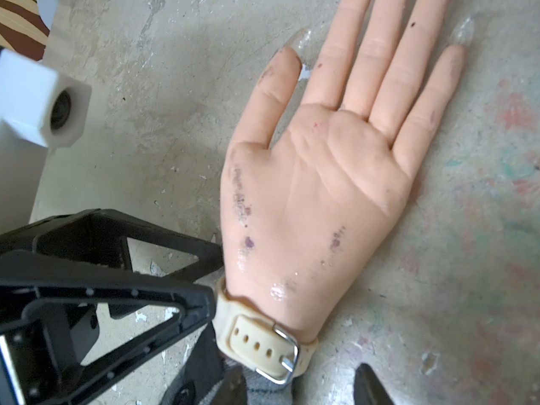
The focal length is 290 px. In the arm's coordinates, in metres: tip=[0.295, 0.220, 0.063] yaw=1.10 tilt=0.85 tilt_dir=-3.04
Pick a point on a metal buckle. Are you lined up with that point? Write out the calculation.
Metal buckle: pixel (289, 364)
Spot straight below the gripper: (358, 351)
Offset right in the picture ~ -0.017 m
Offset up in the picture ~ -0.001 m
Picture right, in the arm's axes = (cos(yaw), sin(yaw)) = (cos(1.10), sin(1.10)) = (0.454, 0.891)
Picture up, in the arm's axes = (-sin(yaw), cos(yaw)) = (-0.891, 0.454)
Move = offset right * picture right + offset up * picture up = -0.017 * (0.454, 0.891) + (-0.001) * (-0.891, 0.454) = (-0.007, -0.016) m
New position = tip + move = (0.295, 0.220) + (-0.007, -0.016) = (0.288, 0.204) m
Length of the move = sqrt((-0.007)**2 + (-0.016)**2) = 0.017 m
Lined up (within 0.02 m)? 0.017 < 0.02, so yes
